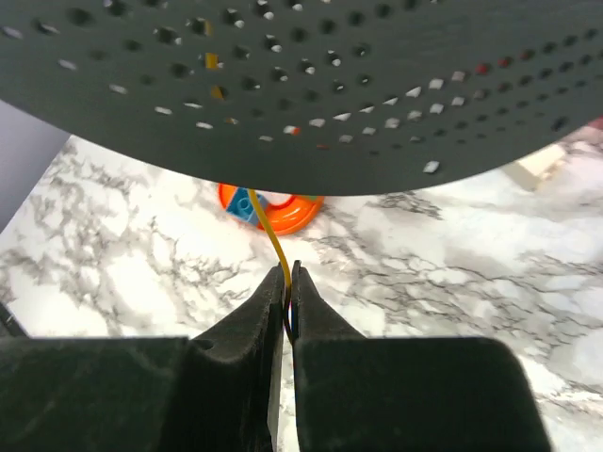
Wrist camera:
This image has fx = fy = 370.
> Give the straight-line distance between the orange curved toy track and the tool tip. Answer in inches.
10 inches
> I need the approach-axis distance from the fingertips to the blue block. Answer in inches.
7 inches
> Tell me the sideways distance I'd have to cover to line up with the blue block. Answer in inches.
2 inches to the left
